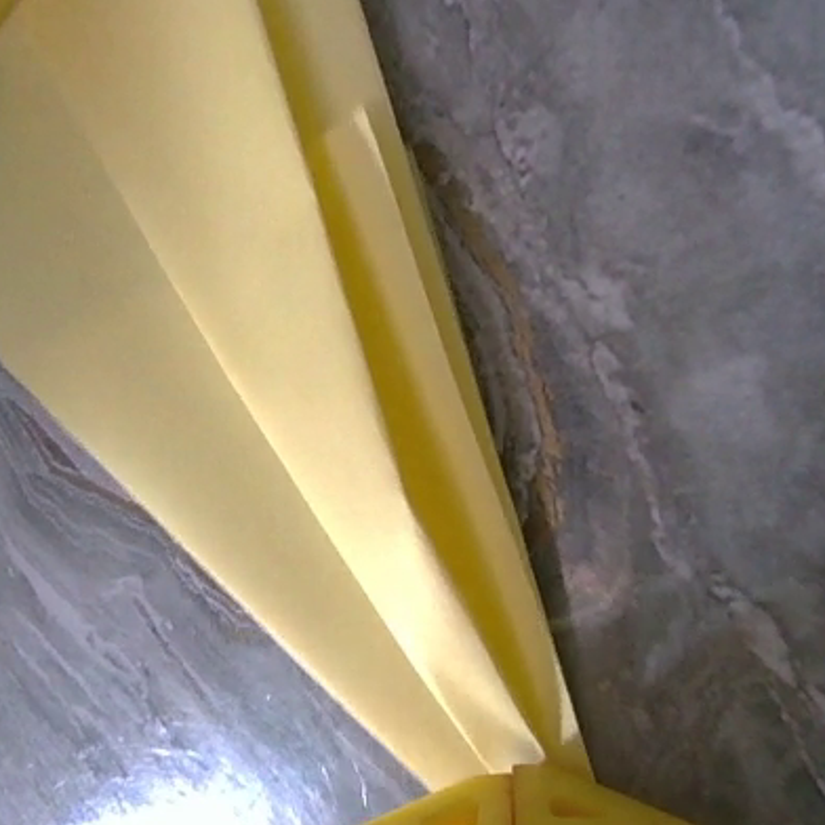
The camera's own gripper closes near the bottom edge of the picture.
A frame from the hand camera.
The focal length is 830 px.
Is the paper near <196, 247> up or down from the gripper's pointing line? up
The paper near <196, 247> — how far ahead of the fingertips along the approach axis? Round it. 3 cm
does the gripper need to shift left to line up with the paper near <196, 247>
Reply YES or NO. YES
